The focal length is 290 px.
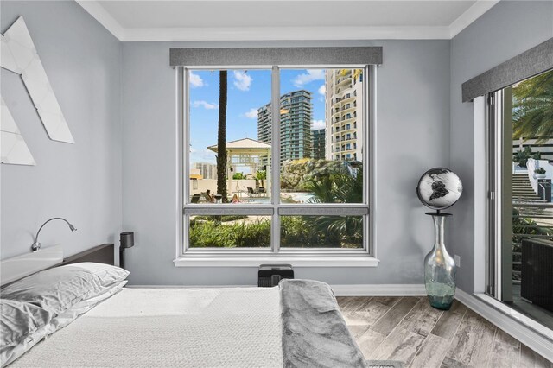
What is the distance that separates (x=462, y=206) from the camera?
2.91m

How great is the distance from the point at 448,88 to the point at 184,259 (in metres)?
3.37

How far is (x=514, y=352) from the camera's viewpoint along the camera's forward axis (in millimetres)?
2096

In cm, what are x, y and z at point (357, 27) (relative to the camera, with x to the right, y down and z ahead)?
(84, -163, 305)

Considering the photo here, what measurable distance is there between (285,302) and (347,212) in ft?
5.79

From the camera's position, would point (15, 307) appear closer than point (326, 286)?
Yes

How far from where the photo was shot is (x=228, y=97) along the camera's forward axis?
3297 mm

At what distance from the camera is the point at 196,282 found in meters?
3.15

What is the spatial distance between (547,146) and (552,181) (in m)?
0.28

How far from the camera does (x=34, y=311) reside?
4.40ft

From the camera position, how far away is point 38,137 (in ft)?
6.77

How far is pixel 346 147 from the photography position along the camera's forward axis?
329cm

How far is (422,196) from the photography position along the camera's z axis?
2797 mm

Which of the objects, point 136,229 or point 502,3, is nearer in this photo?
point 502,3

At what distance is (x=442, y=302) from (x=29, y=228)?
3415 mm

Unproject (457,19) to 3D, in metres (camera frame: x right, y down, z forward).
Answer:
(1.80, -1.64, 2.92)

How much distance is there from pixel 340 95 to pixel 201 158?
1.72m

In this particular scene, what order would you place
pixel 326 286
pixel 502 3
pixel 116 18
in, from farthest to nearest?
pixel 116 18 → pixel 502 3 → pixel 326 286

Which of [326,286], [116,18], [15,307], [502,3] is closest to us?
[15,307]

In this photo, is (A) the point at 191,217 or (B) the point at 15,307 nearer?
(B) the point at 15,307

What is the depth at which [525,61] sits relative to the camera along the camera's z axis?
7.07 ft

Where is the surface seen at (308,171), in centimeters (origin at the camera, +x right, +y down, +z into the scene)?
(37, -14, 330)

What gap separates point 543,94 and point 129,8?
11.8 feet
